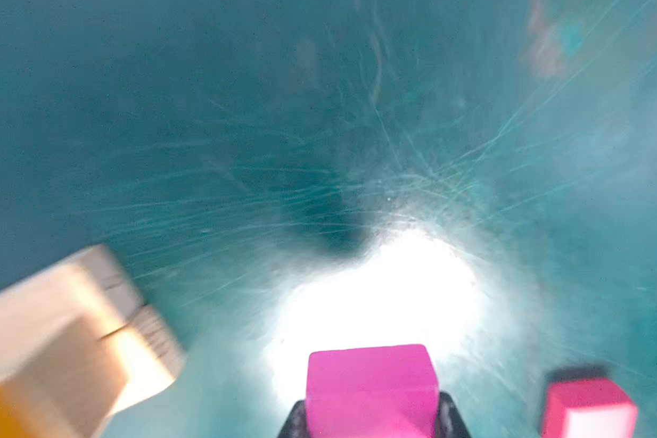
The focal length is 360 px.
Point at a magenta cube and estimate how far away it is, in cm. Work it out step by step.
Location: (371, 389)
Edges: (306, 419), (435, 419)
Apparent size = 435 − 306 = 129 px
Physical size ≈ 3.0 cm
Distance from the camera = focal length × physical size / apparent size = 360 × 3.0 / 129 = 8.4 cm
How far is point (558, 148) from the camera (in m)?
0.13
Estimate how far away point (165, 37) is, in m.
0.11
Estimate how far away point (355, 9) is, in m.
0.11
